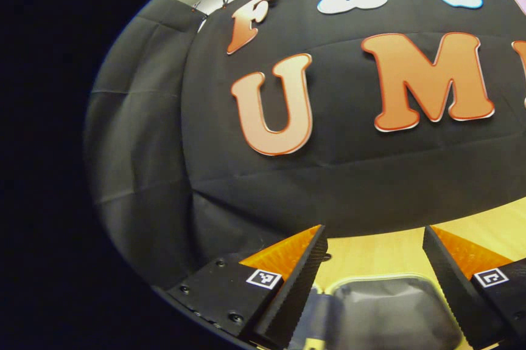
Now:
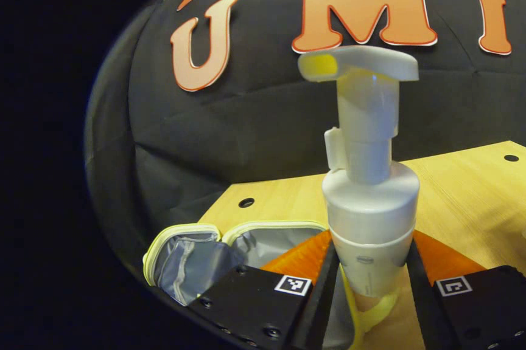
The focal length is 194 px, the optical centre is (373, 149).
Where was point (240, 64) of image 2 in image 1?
[323, 136]
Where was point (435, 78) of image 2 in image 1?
[494, 145]
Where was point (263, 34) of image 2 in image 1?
[345, 108]
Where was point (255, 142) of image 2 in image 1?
[337, 207]
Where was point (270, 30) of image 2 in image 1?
[351, 104]
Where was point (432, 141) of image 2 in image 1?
[491, 198]
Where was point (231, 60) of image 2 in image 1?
[314, 131]
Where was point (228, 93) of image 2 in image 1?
[310, 163]
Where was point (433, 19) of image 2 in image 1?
[489, 89]
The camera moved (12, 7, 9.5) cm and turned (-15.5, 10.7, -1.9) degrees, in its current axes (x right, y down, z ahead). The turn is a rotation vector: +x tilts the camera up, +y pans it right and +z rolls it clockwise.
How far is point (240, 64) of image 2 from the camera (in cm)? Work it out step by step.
Match in image 1: (323, 136)
Lens distortion: too large to triangulate
Estimated depth ~ 38.8 cm
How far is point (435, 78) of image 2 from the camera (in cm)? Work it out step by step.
Match in image 1: (494, 145)
Lens distortion: too large to triangulate
Estimated depth ~ 52.7 cm
